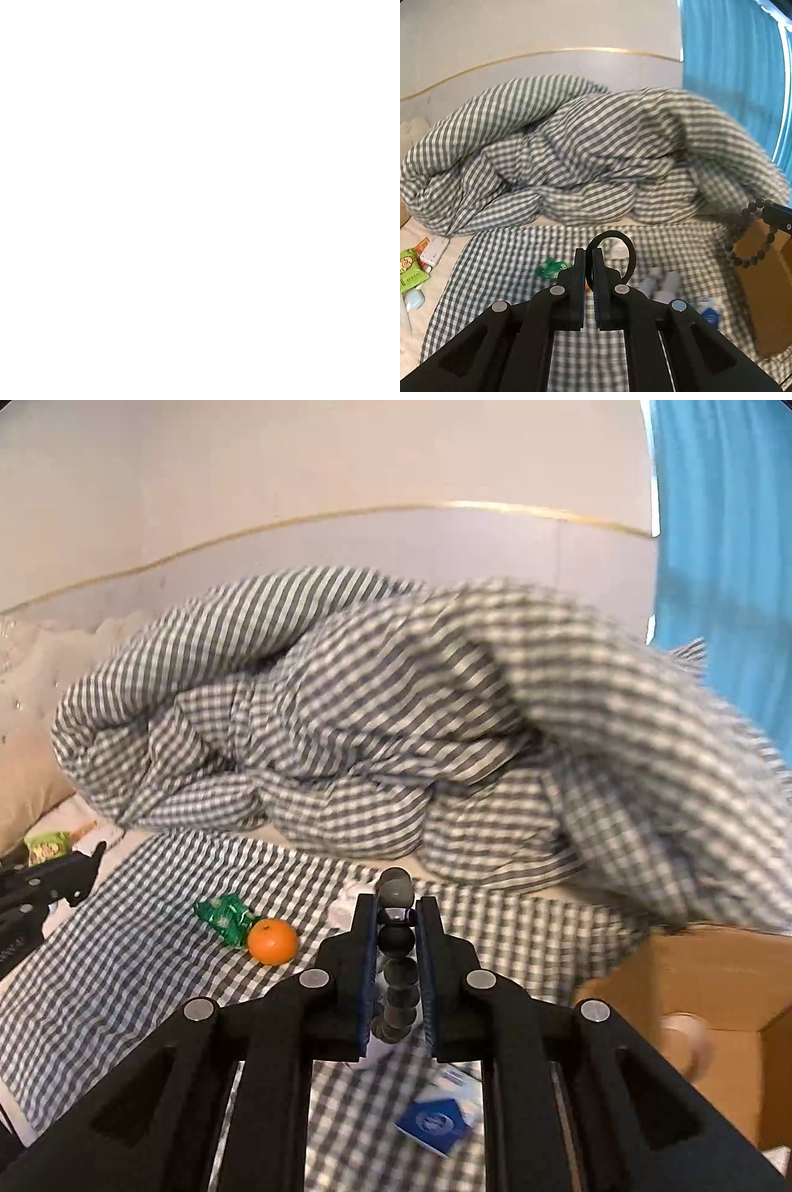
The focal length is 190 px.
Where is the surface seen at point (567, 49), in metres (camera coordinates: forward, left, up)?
(0.905, 0.162, 0.936)

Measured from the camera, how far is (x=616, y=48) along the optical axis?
0.92 metres

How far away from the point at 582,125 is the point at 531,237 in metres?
0.29

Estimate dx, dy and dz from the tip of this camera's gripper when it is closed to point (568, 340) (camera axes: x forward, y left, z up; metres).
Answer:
(0.112, 0.037, -0.200)

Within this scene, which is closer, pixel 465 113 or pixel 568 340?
pixel 568 340

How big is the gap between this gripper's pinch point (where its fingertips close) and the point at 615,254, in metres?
0.28

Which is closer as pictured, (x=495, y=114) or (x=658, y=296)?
(x=658, y=296)

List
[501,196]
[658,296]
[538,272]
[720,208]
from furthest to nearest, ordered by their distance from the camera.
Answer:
[501,196] > [720,208] > [538,272] > [658,296]

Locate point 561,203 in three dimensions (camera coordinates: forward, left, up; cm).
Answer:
(46.1, 8.5, -1.7)

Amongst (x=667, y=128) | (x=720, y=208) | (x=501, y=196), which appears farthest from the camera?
(x=501, y=196)

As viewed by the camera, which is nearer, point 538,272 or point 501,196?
point 538,272

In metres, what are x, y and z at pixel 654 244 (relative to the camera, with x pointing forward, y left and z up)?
(0.432, -0.145, -0.117)

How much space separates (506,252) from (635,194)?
0.36 metres

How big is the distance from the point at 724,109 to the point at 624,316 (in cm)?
178.3

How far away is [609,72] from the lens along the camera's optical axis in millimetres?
1014

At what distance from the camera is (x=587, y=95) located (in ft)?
1.41

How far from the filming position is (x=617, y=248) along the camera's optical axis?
1.304 feet

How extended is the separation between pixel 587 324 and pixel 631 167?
0.34 m

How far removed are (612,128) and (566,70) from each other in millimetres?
934

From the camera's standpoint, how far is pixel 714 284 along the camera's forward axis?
0.32 metres

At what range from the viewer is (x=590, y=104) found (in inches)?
14.73

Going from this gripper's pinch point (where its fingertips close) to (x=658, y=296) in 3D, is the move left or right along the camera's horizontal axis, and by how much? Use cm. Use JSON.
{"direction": "right", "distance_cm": 12.3}

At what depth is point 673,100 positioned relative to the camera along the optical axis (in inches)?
12.86

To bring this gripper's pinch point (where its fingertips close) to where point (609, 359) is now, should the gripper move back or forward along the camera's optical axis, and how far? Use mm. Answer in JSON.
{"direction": "forward", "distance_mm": 87}

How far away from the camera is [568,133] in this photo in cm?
38.1

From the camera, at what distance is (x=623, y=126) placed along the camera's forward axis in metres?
0.37

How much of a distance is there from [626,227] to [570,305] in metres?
0.41
